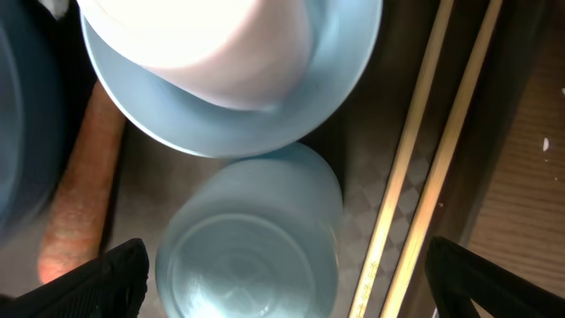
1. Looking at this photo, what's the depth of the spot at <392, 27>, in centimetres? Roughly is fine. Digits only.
15
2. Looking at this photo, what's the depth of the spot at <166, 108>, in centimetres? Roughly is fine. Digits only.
13
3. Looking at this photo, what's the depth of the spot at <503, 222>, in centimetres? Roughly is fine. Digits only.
16
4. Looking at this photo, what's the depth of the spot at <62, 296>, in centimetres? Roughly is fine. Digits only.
6
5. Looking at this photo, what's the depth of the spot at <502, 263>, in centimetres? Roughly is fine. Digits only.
16
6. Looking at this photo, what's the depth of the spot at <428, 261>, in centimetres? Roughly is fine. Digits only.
9
